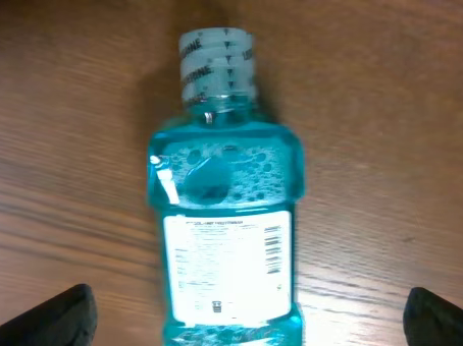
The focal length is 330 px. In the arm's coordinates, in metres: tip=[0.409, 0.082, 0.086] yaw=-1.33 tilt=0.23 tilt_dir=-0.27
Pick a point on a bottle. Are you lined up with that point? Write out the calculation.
Bottle: pixel (225, 167)
Where the gripper would land: (235, 233)
Gap right in the image ~ -0.004 m
Gap up in the image ~ 0.031 m
Image right, in the arm's axes = (cos(yaw), sin(yaw)) = (cos(-1.33), sin(-1.33)) = (0.238, -0.971)
Image up, in the arm's axes = (-sin(yaw), cos(yaw)) = (0.971, 0.238)
Move = gap right * image right + gap up * image up = -0.004 * (0.238, -0.971) + 0.031 * (0.971, 0.238) = (0.029, 0.011) m
New position = tip + move = (0.409, 0.082) + (0.029, 0.011) = (0.438, 0.093) m
Length of the move = sqrt(0.029**2 + 0.011**2) = 0.031 m
Lined up (within 0.02 m)? 0.031 >= 0.02, so no
